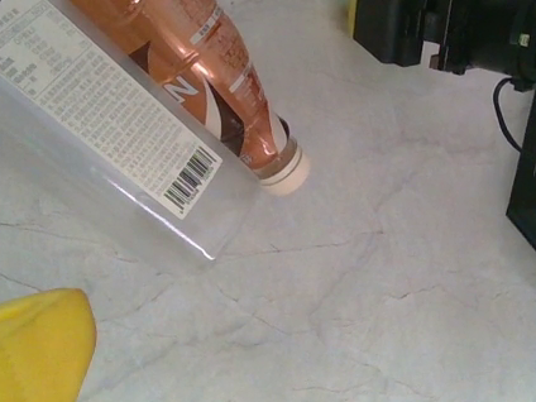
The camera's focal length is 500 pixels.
To put the amber bottle at <182, 44> at the image centre by sliding the object itself, should it move left or right?
right
Should a stitched panorama frame go on the right or left edge to reveal more space on the amber bottle at <182, 44>'s side of the gripper?
left
